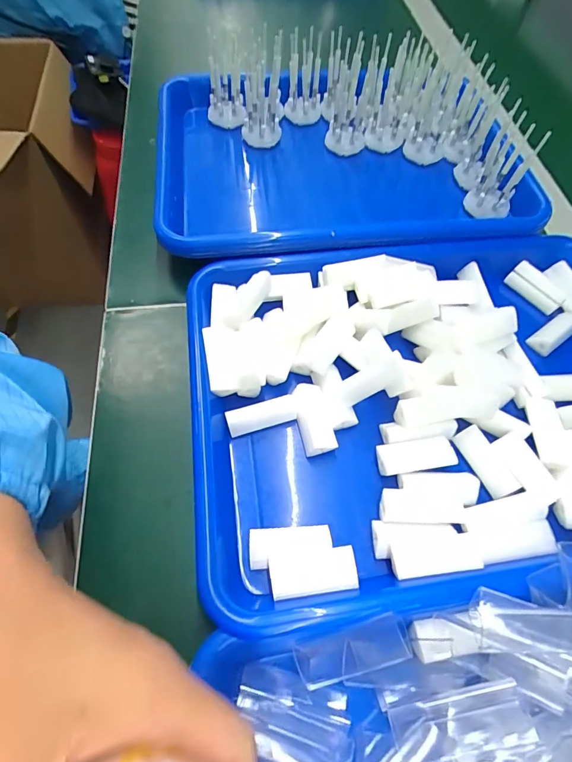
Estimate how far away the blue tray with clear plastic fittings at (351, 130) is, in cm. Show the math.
Edges: (156, 164), (548, 134)
True size ≈ 36.7 cm
Size in pixels = √((548 - 156)² + (164 - 134)²) = 393 px
Focal length ≈ 410 px
Depth = focal length × true size / size in pixels = 410 × 36.7 / 393 = 38.3 cm
